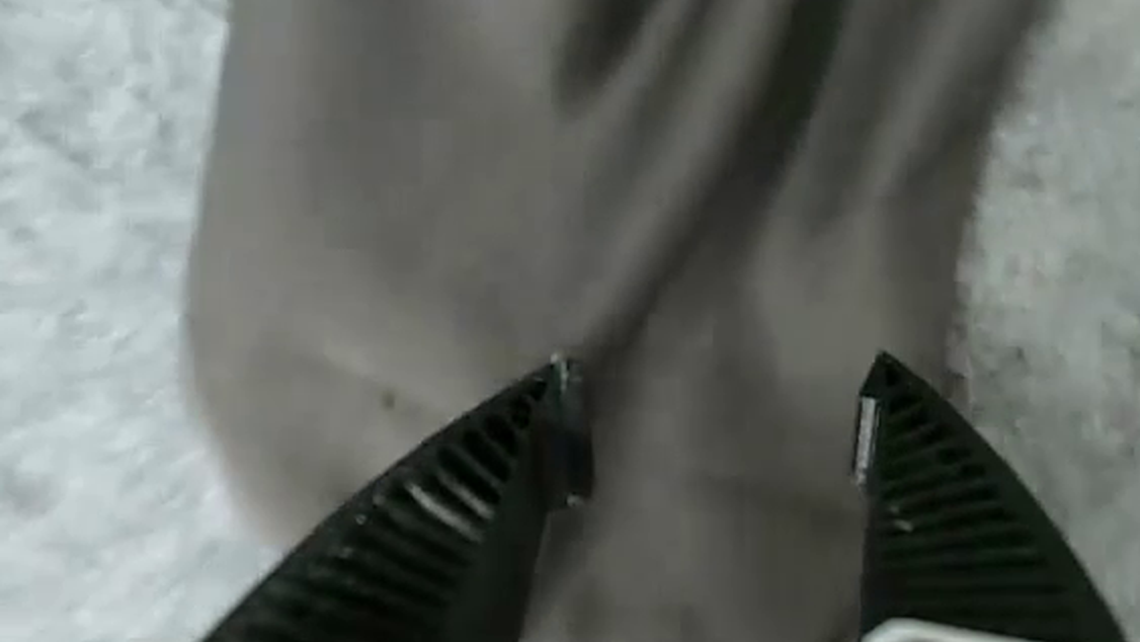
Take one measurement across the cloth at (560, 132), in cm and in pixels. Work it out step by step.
Actual size: about 12.9 cm
Edges: (231, 38), (959, 246)
Size in pixels = sqrt((959 - 231)^2 + (246 - 38)^2) = 757 px
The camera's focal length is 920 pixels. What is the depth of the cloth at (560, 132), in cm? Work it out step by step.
Depth = focal length * actual size / size in pixels = 920 * 12.9 / 757 = 15.7 cm
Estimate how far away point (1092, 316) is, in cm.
16.8
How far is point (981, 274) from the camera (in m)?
0.167
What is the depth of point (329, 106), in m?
0.152
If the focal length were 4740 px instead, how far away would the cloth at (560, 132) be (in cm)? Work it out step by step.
Depth = focal length * actual size / size in pixels = 4740 * 12.9 / 757 = 80.8 cm
